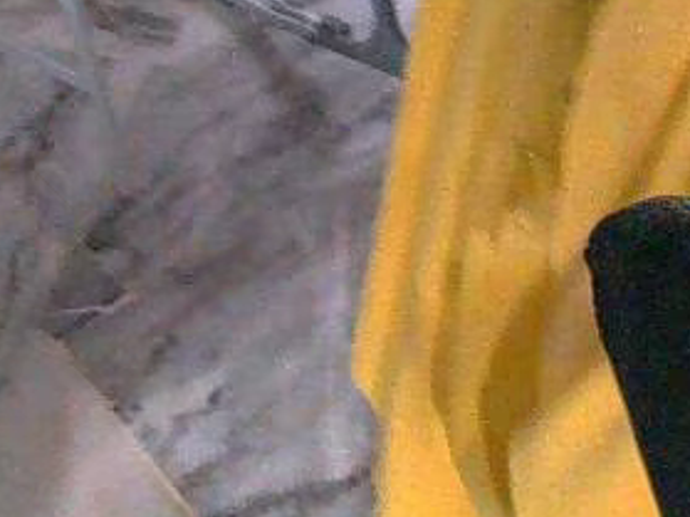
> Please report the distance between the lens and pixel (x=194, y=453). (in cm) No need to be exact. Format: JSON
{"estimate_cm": 95}
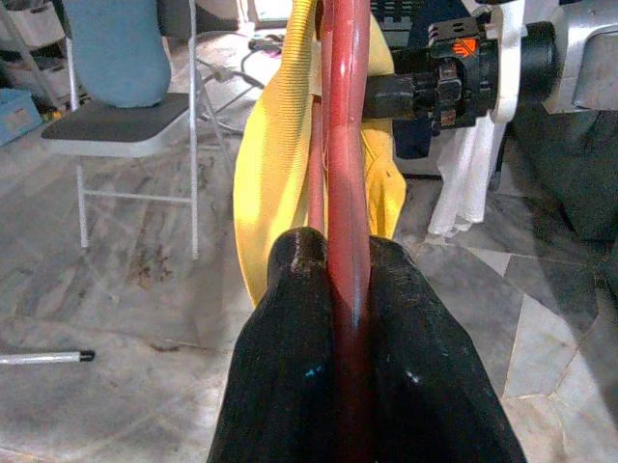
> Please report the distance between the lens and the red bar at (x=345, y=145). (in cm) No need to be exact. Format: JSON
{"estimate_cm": 8}
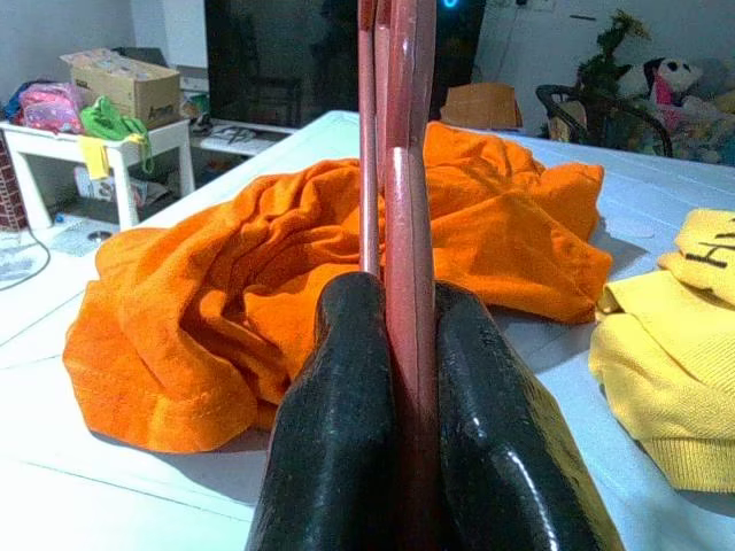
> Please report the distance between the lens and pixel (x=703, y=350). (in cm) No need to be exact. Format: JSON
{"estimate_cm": 20}
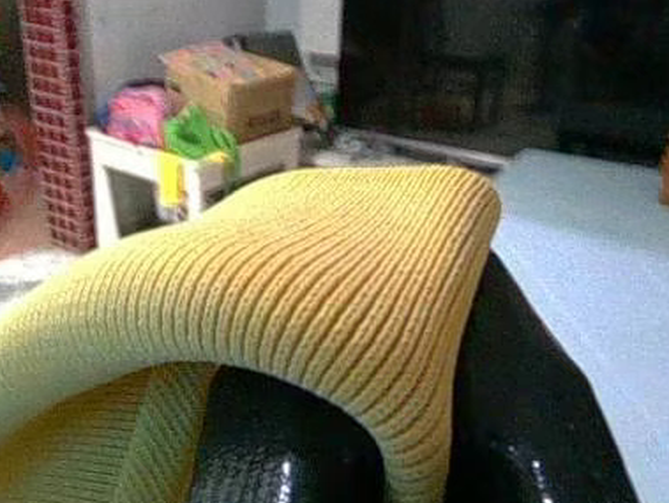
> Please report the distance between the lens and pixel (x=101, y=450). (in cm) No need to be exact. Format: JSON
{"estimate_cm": 8}
